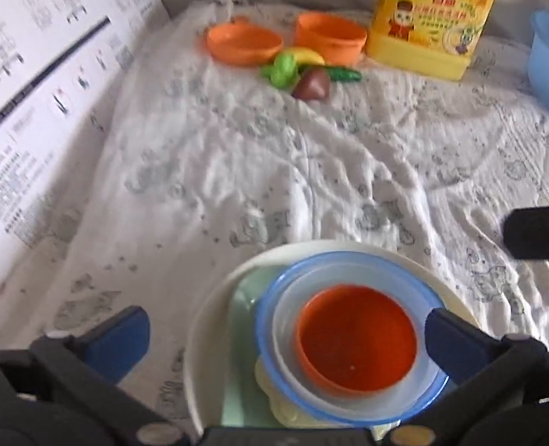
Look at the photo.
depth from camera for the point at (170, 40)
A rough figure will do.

52 cm.

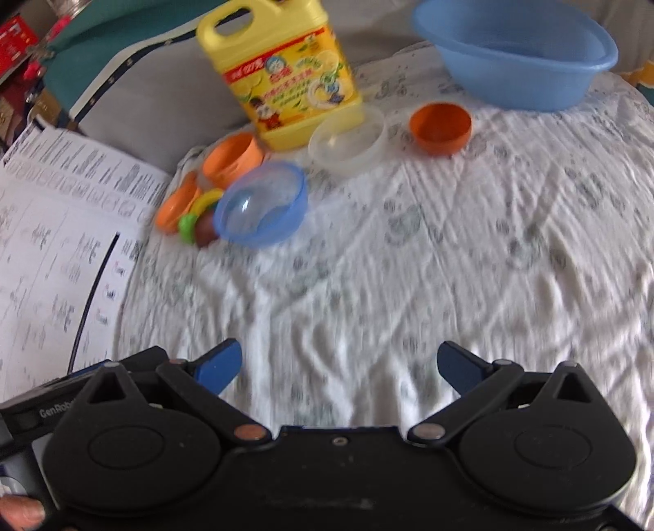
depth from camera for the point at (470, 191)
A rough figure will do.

26 cm.

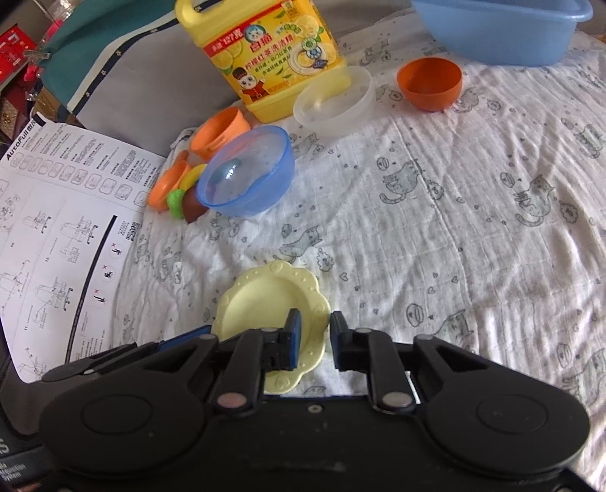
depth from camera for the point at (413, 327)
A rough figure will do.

16 cm.

